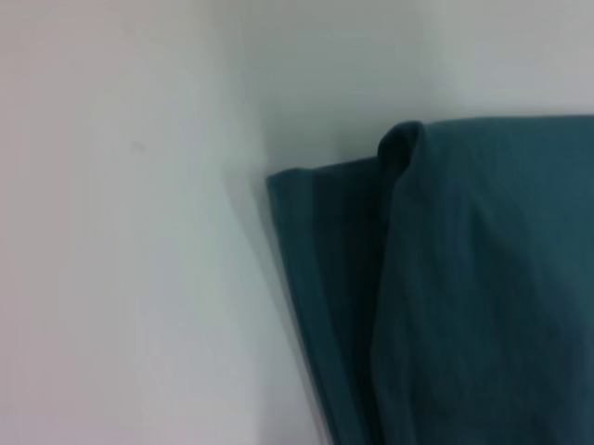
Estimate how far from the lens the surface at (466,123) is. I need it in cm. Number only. 24.1
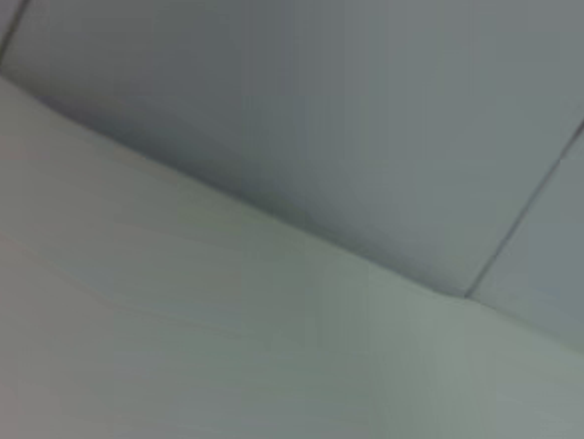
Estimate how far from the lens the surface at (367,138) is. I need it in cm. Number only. 87.8
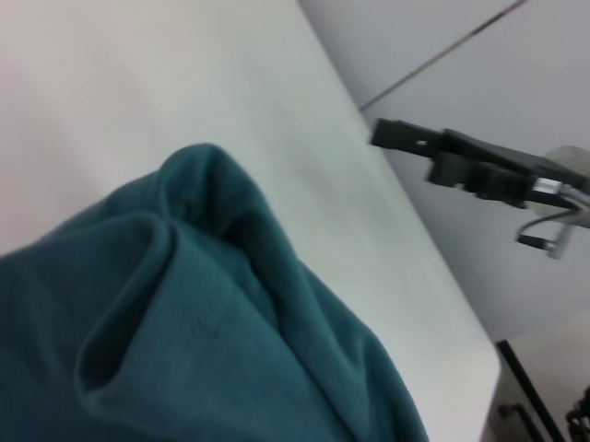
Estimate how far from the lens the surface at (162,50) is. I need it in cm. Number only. 47.7
